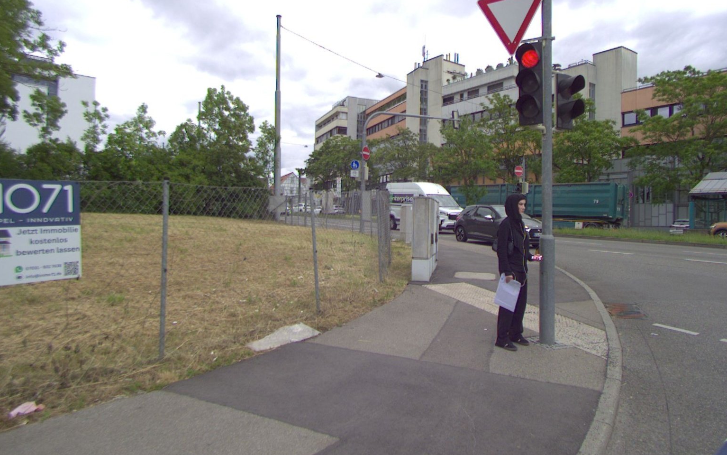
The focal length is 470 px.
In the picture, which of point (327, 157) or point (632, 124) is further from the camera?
point (327, 157)

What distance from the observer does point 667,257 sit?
12726 mm

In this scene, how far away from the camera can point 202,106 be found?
1036 inches

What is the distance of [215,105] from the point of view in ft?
84.4

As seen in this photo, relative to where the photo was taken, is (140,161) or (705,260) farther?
(140,161)

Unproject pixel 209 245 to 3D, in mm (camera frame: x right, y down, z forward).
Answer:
(-3093, 338, 9428)

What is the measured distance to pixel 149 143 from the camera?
24.1 meters

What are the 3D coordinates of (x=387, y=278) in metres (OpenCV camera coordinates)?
(0.39, 0.81, 7.87)

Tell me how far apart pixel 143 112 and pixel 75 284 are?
20527mm

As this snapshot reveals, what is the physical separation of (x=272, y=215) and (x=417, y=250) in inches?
772

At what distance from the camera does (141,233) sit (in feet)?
31.9

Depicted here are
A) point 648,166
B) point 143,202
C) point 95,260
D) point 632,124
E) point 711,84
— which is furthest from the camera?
point 632,124

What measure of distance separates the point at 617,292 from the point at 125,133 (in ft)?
72.1

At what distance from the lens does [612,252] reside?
13767mm

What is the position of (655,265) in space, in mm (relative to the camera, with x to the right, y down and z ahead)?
(6603, 833, 10721)

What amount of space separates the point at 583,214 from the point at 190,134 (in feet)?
89.0

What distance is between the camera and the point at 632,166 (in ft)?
143

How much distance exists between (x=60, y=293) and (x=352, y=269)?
4537 mm

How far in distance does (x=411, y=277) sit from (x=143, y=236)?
542 centimetres

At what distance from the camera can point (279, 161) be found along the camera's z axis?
87.3 ft

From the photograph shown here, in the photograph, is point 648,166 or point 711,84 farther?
point 648,166

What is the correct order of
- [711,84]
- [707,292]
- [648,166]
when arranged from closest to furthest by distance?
[707,292], [711,84], [648,166]

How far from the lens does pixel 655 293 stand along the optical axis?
7.79 m
